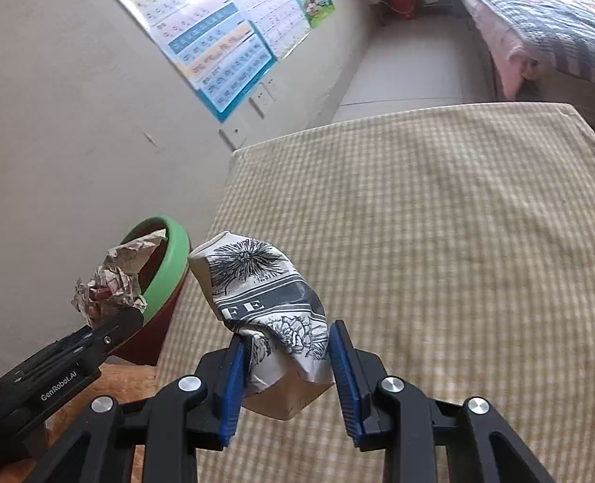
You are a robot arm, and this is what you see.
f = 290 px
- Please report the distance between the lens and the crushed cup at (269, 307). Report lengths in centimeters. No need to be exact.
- about 11 centimetres
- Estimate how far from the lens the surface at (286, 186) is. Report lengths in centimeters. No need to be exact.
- about 38 centimetres
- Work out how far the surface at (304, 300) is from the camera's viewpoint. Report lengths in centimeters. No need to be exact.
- about 12 centimetres
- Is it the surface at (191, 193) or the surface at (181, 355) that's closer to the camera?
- the surface at (181, 355)
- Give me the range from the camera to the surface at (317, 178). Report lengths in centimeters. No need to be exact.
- about 36 centimetres
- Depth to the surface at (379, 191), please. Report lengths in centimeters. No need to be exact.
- about 31 centimetres
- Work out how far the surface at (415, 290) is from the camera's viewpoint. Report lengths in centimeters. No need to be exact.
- about 23 centimetres
